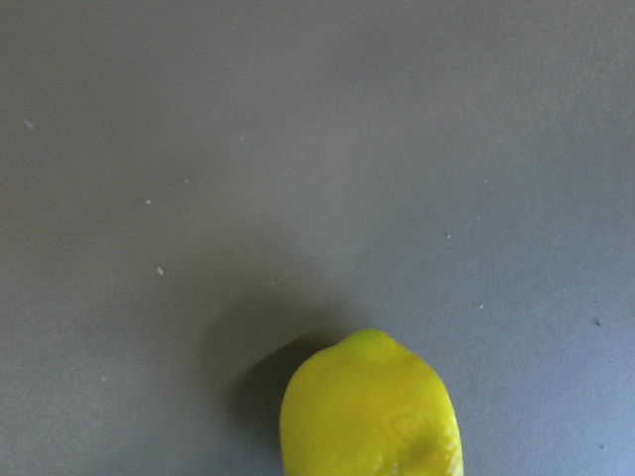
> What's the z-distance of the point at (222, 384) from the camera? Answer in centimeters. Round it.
19 cm
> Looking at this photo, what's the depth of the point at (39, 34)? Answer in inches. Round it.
7 in
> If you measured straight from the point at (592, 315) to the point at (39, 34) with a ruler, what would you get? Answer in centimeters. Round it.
25 cm
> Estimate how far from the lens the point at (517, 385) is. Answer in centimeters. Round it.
19 cm
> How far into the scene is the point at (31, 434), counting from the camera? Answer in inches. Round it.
7 in
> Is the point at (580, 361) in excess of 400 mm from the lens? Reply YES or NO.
NO
